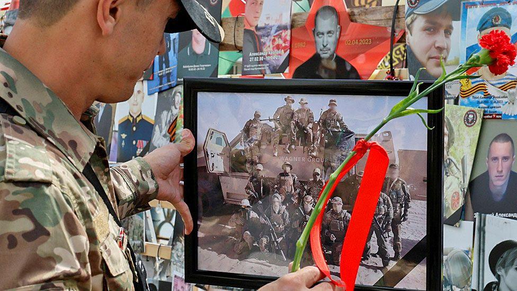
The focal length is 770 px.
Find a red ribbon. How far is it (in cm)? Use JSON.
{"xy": [357, 215], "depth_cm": 114.3}
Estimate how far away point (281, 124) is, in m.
1.29
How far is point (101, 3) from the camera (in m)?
1.07
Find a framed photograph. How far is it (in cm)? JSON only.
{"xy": [292, 169], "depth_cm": 129.0}
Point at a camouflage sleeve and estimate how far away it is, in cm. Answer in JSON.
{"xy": [133, 186], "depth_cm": 136.3}
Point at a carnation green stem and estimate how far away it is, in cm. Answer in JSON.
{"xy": [335, 175], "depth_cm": 116.0}
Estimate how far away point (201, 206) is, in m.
1.35
